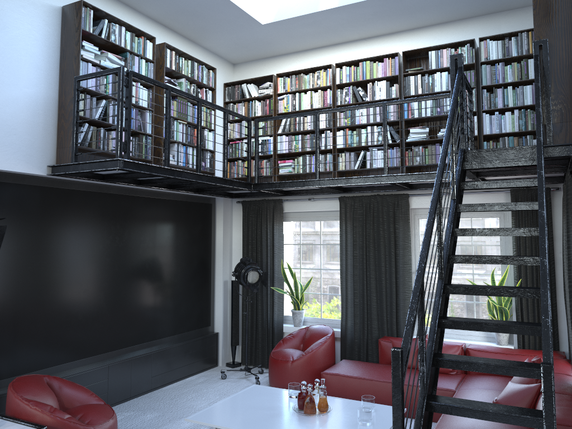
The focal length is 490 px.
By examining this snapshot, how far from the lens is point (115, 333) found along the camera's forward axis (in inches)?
219

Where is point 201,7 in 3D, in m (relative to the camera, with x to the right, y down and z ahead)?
(-0.99, -2.20, 5.82)

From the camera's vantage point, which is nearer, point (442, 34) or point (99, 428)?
point (99, 428)

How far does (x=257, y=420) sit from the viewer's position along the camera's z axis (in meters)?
4.32

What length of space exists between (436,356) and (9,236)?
12.6 ft

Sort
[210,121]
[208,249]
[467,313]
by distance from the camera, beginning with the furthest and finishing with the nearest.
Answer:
1. [208,249]
2. [210,121]
3. [467,313]

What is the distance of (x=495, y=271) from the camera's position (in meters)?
5.88

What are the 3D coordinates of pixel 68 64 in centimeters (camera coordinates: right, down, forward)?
(-213, -128, 485)

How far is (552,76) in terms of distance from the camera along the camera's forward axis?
3825 mm

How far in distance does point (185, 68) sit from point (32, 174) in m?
2.39

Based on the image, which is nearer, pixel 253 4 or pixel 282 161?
pixel 253 4

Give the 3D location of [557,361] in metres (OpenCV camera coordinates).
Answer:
(2.66, 1.63, 4.86)

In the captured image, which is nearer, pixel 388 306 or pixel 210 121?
pixel 388 306

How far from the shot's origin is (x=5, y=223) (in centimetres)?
448

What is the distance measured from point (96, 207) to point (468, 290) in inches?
158

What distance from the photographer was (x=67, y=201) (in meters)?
5.07

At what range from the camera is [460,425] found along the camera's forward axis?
382 cm

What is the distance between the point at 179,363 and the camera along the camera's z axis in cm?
637

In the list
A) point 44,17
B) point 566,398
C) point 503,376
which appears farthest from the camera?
point 503,376

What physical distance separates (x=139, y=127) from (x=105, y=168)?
3.90 feet

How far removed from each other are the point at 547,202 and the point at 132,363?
501 centimetres

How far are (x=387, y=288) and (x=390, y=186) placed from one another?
51.0 inches

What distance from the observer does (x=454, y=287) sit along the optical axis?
2968mm
